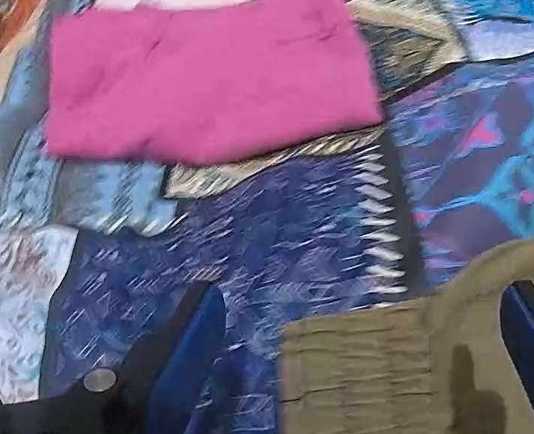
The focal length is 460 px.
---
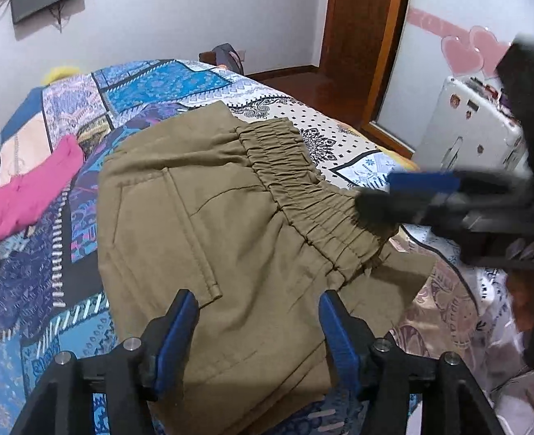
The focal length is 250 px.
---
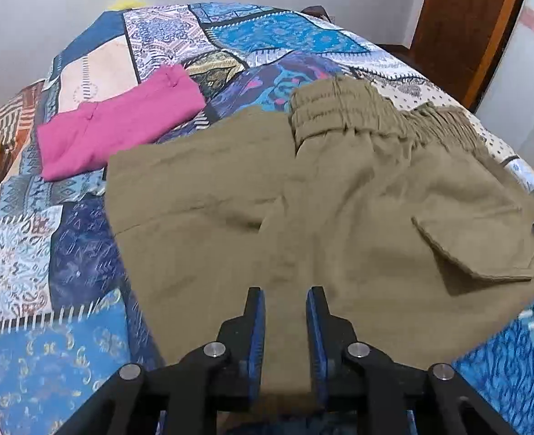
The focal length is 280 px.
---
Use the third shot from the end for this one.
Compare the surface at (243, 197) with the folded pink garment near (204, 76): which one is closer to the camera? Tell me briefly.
The surface at (243, 197) is nearer.
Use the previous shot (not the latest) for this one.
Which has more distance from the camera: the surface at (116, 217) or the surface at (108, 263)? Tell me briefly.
The surface at (116, 217) sits farther back.
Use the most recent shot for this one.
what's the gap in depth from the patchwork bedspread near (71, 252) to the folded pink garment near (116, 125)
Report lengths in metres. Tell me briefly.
Just about 0.138 m.
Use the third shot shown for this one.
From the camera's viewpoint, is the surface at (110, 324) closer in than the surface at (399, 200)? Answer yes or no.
No
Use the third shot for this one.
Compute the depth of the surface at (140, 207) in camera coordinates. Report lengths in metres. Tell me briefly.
Roughly 0.155 m.
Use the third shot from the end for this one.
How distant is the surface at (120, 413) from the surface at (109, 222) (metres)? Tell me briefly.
Around 0.231 m.
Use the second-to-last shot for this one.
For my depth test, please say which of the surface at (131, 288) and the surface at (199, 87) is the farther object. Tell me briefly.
The surface at (199, 87) is further away.
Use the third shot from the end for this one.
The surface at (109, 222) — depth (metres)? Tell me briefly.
Roughly 0.292 m.
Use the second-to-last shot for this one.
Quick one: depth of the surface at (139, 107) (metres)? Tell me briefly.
Looks like 0.379 m.
